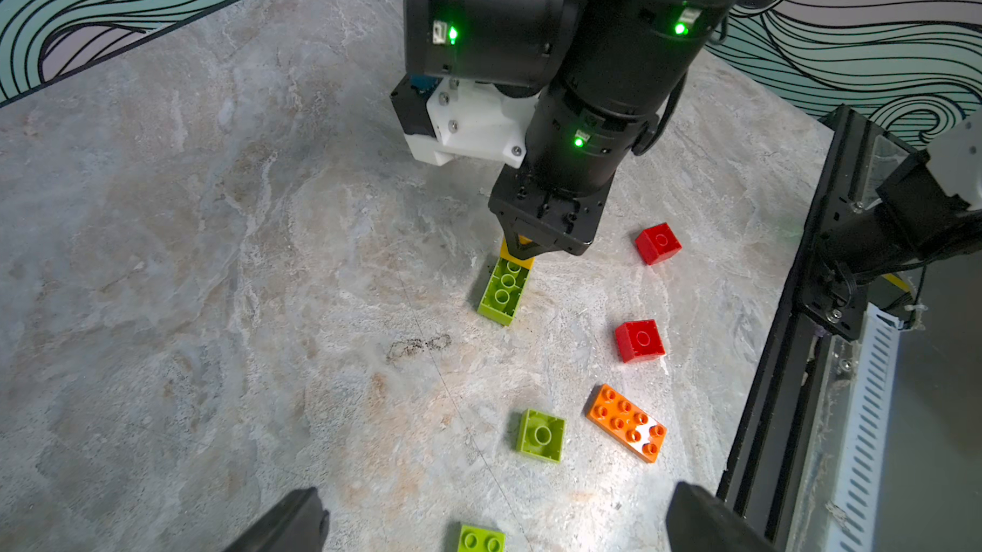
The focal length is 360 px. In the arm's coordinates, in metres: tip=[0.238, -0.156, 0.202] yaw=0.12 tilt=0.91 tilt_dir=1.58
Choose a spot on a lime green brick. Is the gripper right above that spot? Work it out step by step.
Lime green brick: pixel (502, 296)
Where the gripper would land: (456, 485)
Gap right in the picture ~ 0.035 m
Gap up in the picture ~ 0.146 m
Picture right, in the arm's axes = (cos(yaw), sin(yaw)) = (cos(0.12), sin(0.12)) = (0.993, 0.120)
Picture up, in the arm's axes = (-sin(yaw), cos(yaw)) = (-0.120, 0.993)
Move = gap right * picture right + gap up * picture up = 0.035 * (0.993, 0.120) + 0.146 * (-0.120, 0.993) = (0.017, 0.149) m
Target = tip + move = (0.238, -0.156) + (0.017, 0.149) = (0.255, -0.007) m
Distance to move = sqrt(0.017**2 + 0.149**2) = 0.150 m
Lined up (within 0.02 m)? 0.150 >= 0.02, so no
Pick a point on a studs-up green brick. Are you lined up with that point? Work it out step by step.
Studs-up green brick: pixel (481, 547)
Where the gripper would land: (456, 485)
Gap right in the picture ~ 0.019 m
Gap up in the picture ~ -0.038 m
Picture right, in the arm's axes = (cos(yaw), sin(yaw)) = (cos(0.12), sin(0.12)) = (0.993, 0.120)
Picture up, in the arm's axes = (-sin(yaw), cos(yaw)) = (-0.120, 0.993)
Move = gap right * picture right + gap up * picture up = 0.019 * (0.993, 0.120) + (-0.038) * (-0.120, 0.993) = (0.023, -0.035) m
Target = tip + move = (0.238, -0.156) + (0.023, -0.035) = (0.261, -0.191) m
Distance to move = sqrt(0.023**2 + (-0.035)**2) = 0.042 m
Lined up (within 0.02 m)? 0.042 >= 0.02, so no
